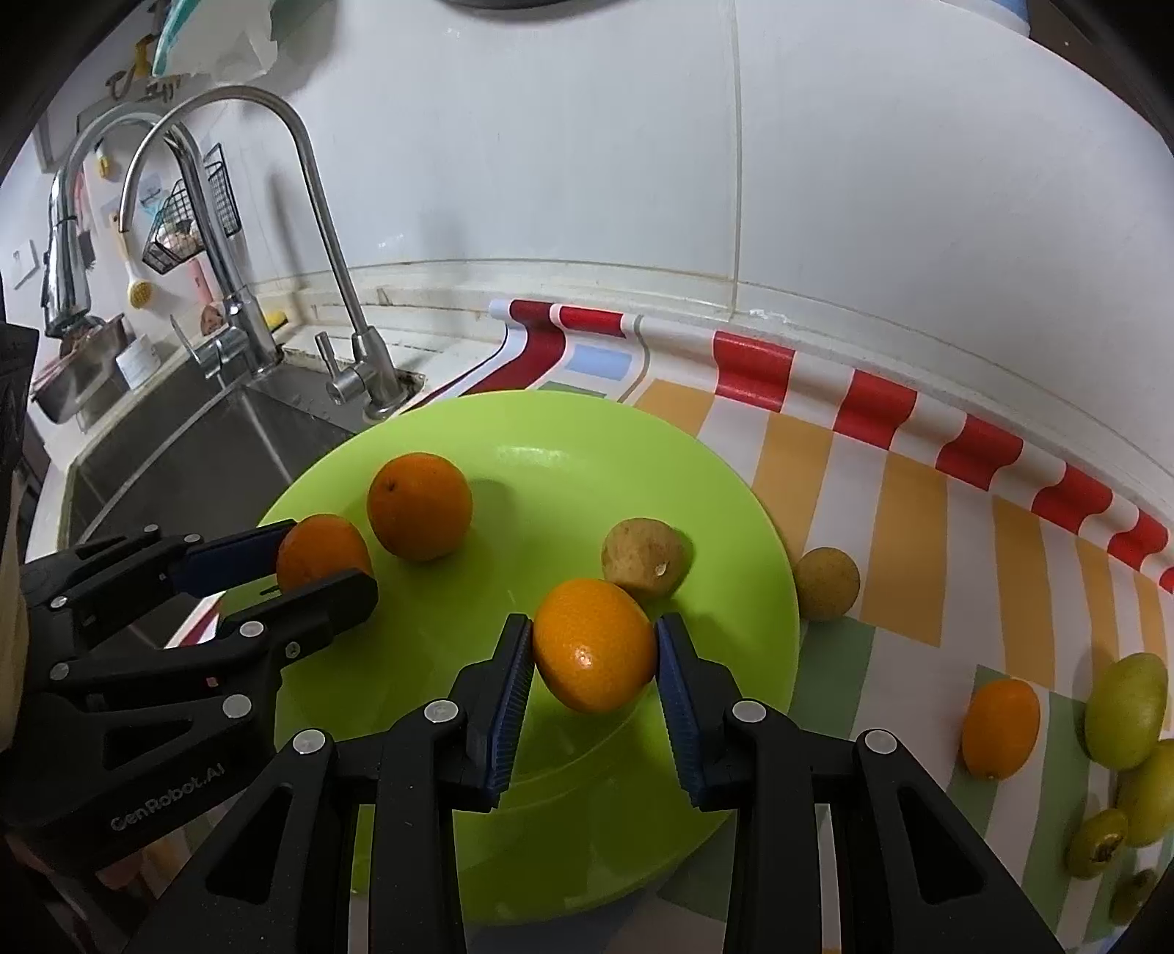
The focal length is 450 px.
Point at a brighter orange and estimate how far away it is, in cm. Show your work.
Pixel: (593, 644)
Endpoints: (540, 673), (644, 614)
Apparent size = sqrt((644 - 540)^2 + (673 - 614)^2) = 120 px
Physical size: about 3.0 cm
Distance = focal length * physical size / apparent size = 450 * 3.0 / 120 = 11.2 cm
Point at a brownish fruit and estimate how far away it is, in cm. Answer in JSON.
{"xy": [644, 556], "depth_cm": 14.4}
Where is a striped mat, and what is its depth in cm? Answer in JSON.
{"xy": [918, 514], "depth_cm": 17.5}
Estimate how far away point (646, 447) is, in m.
0.195
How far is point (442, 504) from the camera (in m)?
0.156
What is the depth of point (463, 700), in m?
0.085
